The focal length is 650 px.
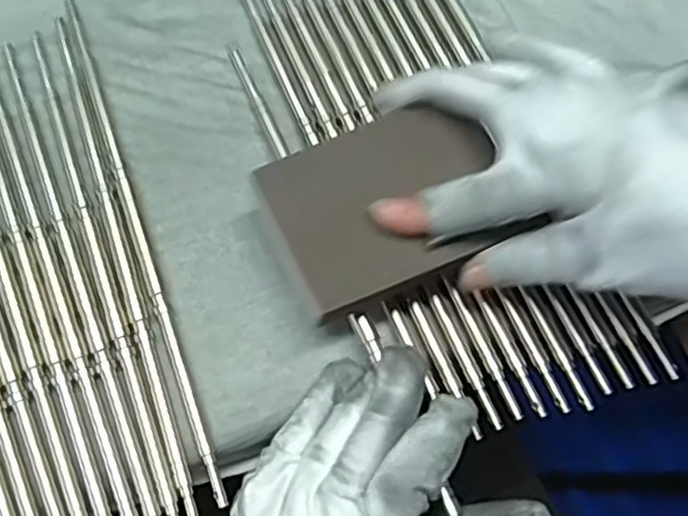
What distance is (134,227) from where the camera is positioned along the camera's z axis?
0.29 m

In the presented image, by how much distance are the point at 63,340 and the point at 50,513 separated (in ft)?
0.23

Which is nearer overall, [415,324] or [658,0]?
[415,324]

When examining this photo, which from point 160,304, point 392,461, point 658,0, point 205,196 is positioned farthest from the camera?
point 658,0

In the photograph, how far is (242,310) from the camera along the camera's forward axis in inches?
11.60

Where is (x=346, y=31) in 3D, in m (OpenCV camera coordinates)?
(-0.001, -0.118, 0.350)

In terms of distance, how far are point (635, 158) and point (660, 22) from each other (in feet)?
0.59

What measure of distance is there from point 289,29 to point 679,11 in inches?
7.94

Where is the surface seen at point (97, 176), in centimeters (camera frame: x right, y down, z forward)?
(-11.8, -3.9, 29.7)

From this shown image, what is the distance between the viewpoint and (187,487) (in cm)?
26.1

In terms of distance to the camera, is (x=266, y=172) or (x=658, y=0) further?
(x=658, y=0)

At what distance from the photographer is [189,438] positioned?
0.881 feet

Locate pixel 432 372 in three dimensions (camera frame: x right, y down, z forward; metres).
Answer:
(0.036, 0.050, 0.297)

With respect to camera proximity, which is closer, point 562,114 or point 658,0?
point 562,114

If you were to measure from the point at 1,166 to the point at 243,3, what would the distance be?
0.15 meters

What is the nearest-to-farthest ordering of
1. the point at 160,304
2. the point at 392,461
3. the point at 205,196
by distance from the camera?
the point at 392,461
the point at 160,304
the point at 205,196

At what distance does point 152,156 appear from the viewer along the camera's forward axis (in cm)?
31.2

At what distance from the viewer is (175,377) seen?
0.28 metres

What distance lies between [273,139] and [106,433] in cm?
15.8

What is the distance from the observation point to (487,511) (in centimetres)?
26.7

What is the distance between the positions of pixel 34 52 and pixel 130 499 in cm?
22.7

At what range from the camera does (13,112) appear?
11.91 inches

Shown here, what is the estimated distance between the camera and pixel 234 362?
0.29m
